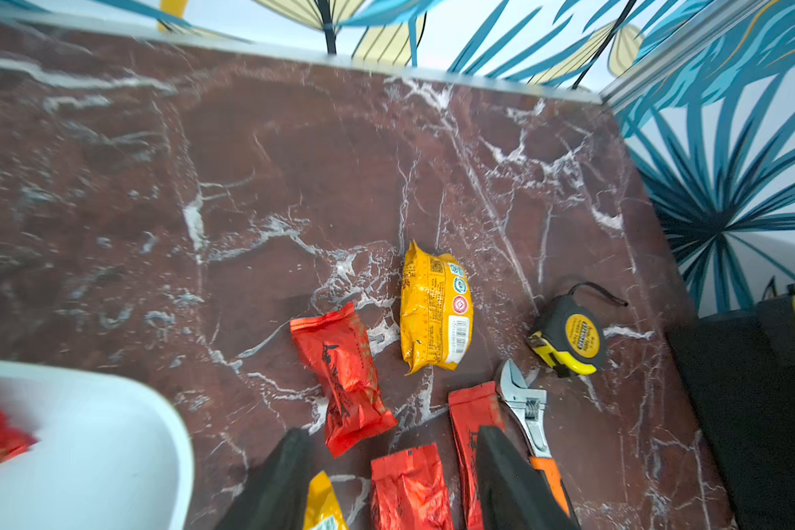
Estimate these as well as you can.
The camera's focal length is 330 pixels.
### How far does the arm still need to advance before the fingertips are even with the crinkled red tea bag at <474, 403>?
145 mm from the fingertips.

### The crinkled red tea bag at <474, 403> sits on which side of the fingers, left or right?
Looks like right.

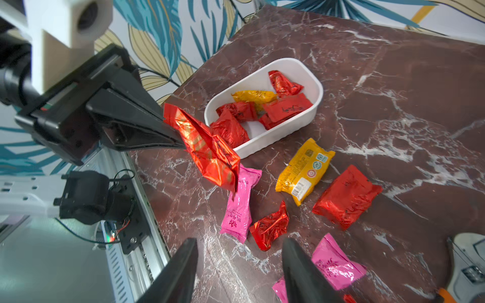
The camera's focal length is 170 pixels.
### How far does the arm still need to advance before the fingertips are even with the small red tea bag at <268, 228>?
134 mm from the fingertips.

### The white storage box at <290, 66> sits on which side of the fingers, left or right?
Looks like right.

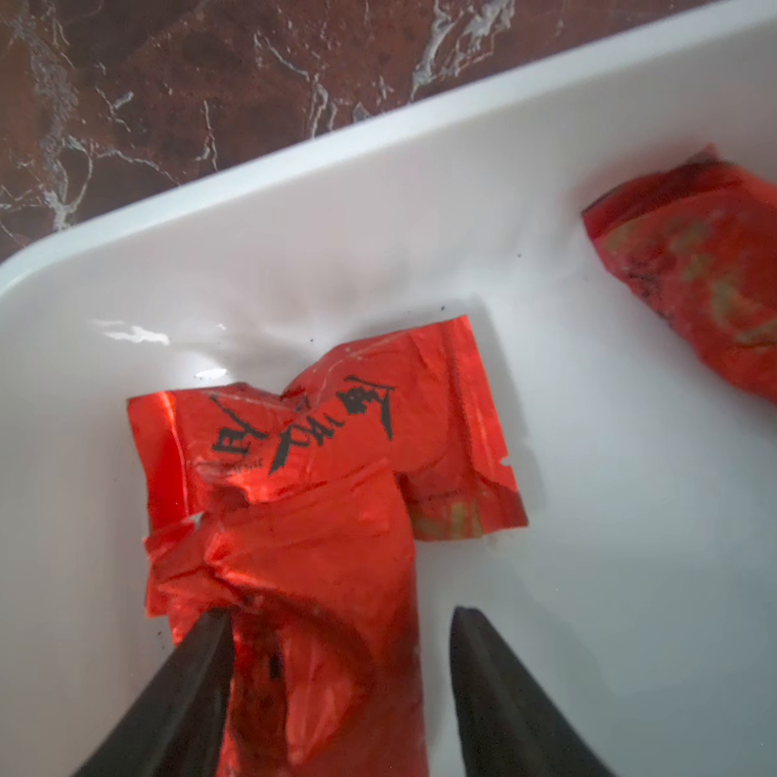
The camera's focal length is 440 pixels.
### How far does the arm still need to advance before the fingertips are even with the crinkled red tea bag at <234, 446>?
25 mm from the fingertips.

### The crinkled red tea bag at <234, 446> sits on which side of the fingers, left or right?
Looks like left.

